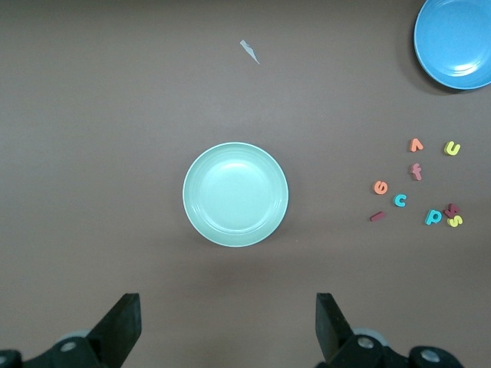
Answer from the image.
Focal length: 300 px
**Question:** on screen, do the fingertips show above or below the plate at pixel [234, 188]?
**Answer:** below

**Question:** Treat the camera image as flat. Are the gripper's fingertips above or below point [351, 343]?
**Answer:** above

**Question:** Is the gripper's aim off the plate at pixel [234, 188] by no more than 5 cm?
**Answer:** yep

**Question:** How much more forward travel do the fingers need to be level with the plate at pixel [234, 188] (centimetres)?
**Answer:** 41.2

